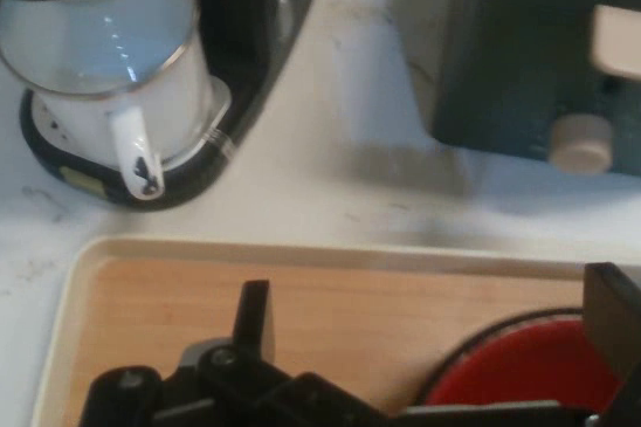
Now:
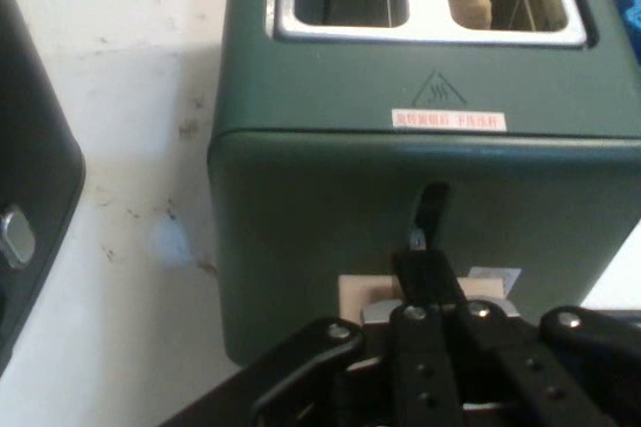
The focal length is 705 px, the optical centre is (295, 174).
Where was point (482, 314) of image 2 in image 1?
out of view
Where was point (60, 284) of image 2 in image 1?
[298, 63]
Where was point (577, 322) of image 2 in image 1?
out of view
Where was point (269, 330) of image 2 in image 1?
[479, 113]
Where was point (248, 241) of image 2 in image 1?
[500, 29]
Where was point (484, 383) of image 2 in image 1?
out of view
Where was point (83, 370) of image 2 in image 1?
[316, 128]
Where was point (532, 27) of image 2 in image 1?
out of view
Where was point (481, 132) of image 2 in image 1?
out of view
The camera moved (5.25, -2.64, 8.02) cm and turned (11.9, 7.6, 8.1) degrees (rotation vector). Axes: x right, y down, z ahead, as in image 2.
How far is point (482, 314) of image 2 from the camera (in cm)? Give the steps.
Same point in image 1: out of view, so can't triangulate
Depth ≈ 14.0 cm
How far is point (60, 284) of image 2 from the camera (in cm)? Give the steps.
Same point in image 1: (298, 63)
Lens distortion: small
Corrected for the turn = (298, 63) rotated by (-11.9, -7.6, -8.1) degrees = (199, 217)
Parallax in x = 199 - 60 = 139 px
Pixels from centre = 199 - 295 = -96 px
Depth = (focal length * move right - pixels from centre * move ahead) / parallax = (705 * 5.25 - (-96) * 8.02) / 139 = (3701.25 - (-769.92)) / 139 = 4471.17 / 139 = 32.2 cm
